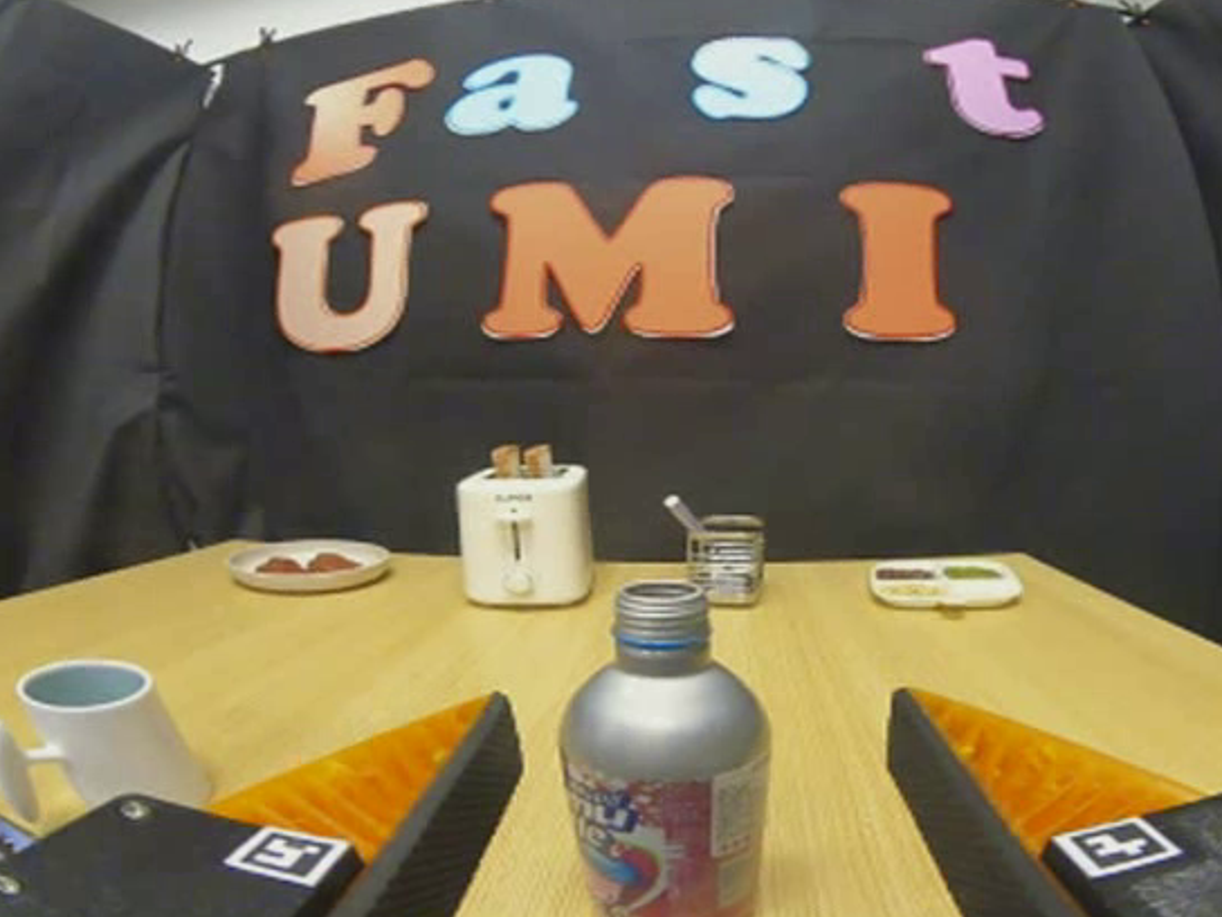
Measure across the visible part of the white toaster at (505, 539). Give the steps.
Real span ≈ 14.2 cm
Edge pixels: (458, 543), (590, 532)
Apparent span = √((590 - 458)² + (543 - 532)²) = 132 px
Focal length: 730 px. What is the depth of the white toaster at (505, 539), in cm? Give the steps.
Depth = focal length × real span / apparent span = 730 × 14.2 / 132 = 78.5 cm
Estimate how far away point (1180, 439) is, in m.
0.840
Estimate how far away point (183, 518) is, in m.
1.061
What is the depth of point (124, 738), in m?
0.222
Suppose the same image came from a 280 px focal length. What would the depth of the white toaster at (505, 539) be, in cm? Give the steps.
Depth = focal length × real span / apparent span = 280 × 14.2 / 132 = 30.1 cm
